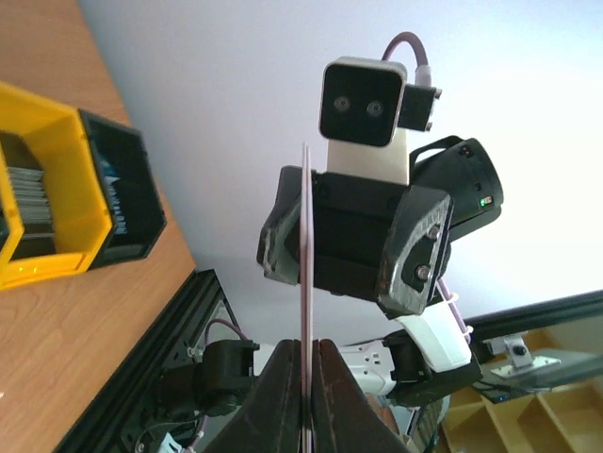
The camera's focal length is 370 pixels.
Find the distance between the point at <151, 222> and the camera. (Unit: cm) A rough figure will do. Number only.
Answer:
53
Give me the range from the camera to the point at <522, 243>. (Unit: cm) A rough figure will do. Number only.
Answer:
74
Could you estimate how far the point at <560, 41> is from the camera (cm)? A rough figure will do. Number only.
Answer:
61
Depth to the point at <43, 65>, please. (Unit: cm) A rough figure will do. Number only.
Answer:
49
Estimate the distance between the camera and the point at <201, 341>. (Unit: cm) A rough figure will do. Number only.
Answer:
68
